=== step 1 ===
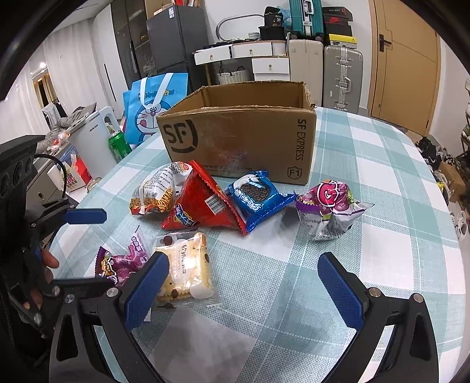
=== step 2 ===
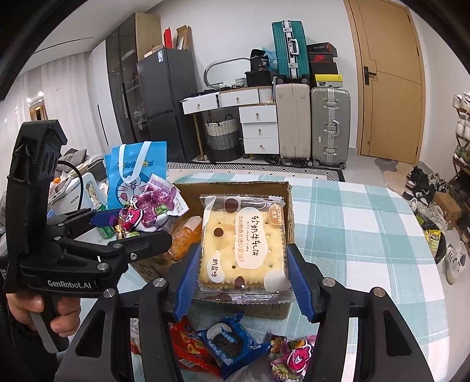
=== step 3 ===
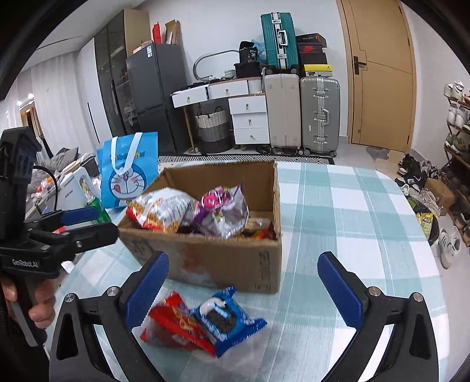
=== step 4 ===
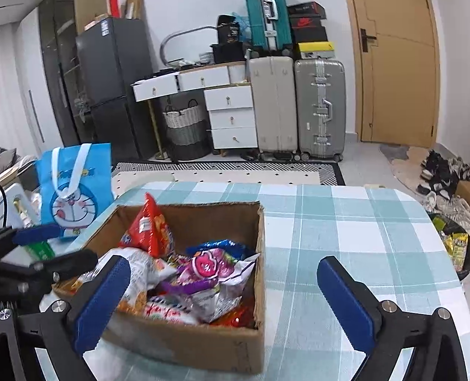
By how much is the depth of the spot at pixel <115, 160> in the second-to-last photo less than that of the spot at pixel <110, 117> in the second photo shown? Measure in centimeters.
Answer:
197.0
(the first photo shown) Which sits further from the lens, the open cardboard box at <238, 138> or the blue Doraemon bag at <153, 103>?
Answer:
blue Doraemon bag
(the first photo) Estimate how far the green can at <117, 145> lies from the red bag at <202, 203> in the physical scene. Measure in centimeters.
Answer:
62.2
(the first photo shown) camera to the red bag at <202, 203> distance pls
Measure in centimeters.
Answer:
19.9
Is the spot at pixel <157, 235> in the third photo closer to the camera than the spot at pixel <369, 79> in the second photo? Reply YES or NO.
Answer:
YES.
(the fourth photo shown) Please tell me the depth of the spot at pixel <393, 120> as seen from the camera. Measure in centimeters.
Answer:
195.8
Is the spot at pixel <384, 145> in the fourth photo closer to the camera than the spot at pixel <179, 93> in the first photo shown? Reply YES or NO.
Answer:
NO.
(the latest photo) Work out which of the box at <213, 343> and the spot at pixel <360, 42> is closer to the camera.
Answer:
box at <213, 343>
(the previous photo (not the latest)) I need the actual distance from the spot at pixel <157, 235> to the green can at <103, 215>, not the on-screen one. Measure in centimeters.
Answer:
57.6
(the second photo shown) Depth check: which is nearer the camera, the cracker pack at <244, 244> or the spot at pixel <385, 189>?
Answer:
cracker pack at <244, 244>
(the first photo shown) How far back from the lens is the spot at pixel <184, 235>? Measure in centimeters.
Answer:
20.7
